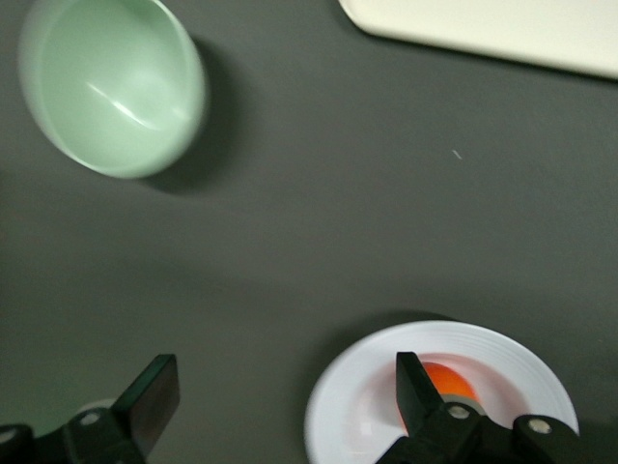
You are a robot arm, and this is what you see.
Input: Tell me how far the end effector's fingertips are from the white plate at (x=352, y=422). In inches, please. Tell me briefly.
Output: 8.2in.
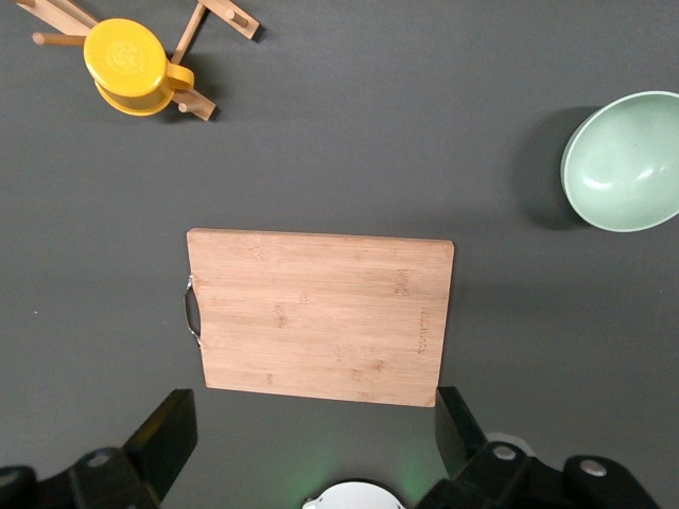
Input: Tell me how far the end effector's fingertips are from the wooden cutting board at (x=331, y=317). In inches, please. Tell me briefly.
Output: 14.6in.
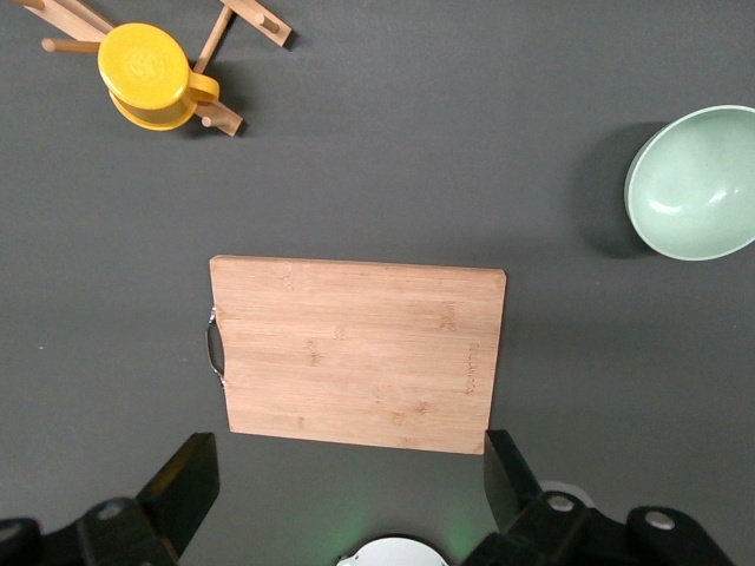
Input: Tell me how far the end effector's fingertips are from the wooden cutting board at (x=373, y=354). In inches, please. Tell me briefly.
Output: 14.6in.
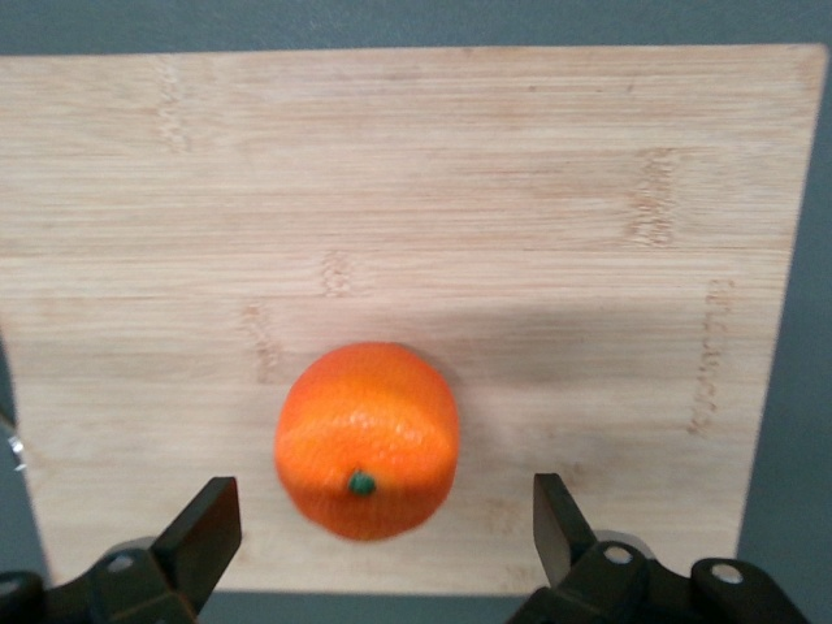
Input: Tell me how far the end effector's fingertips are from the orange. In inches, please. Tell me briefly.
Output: 1.1in.
